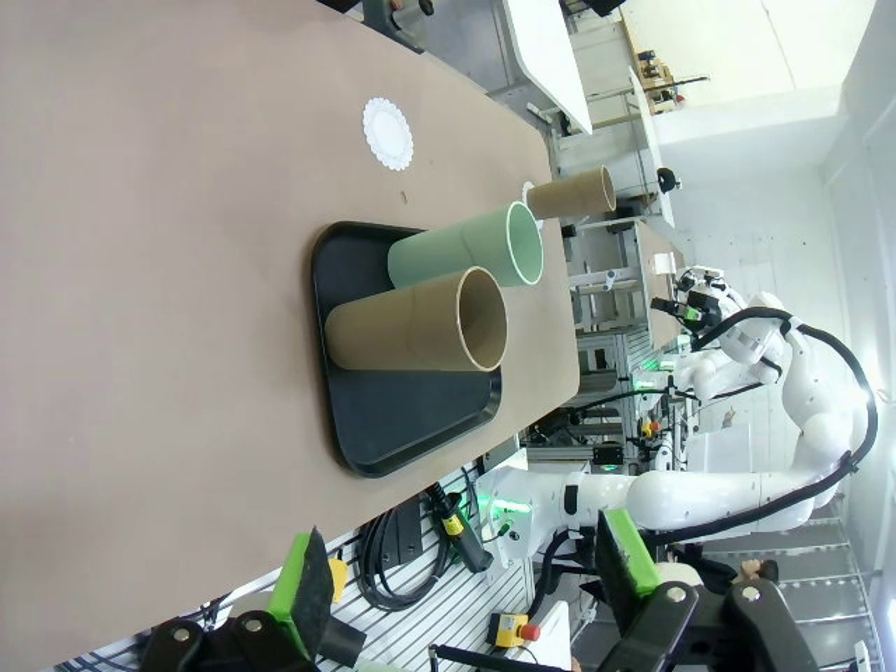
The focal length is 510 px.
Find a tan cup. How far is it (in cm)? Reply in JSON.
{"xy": [443, 322], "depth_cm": 38.7}
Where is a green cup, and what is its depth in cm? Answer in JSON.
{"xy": [499, 241], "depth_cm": 47.7}
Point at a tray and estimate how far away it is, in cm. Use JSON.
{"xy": [389, 416], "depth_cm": 54.8}
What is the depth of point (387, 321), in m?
0.423
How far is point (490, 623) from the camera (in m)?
0.973
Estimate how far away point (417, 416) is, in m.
0.590
